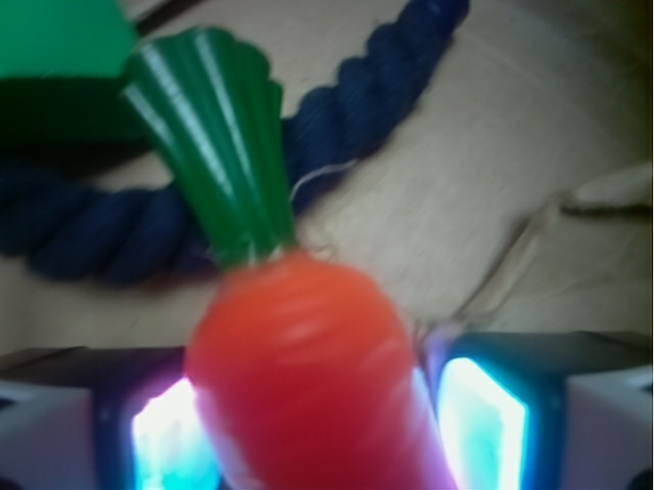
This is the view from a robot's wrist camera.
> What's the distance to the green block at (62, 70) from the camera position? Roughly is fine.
Roughly 5 centimetres from the viewpoint.
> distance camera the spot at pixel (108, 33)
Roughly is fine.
I'd estimate 6 centimetres.
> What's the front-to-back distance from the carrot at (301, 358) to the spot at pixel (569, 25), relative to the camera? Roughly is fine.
It's 3 centimetres deeper.
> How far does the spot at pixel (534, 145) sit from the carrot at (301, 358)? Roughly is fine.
Roughly 7 centimetres.
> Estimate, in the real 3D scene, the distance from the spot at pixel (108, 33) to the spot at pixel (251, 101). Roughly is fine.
About 4 centimetres, straight-line.
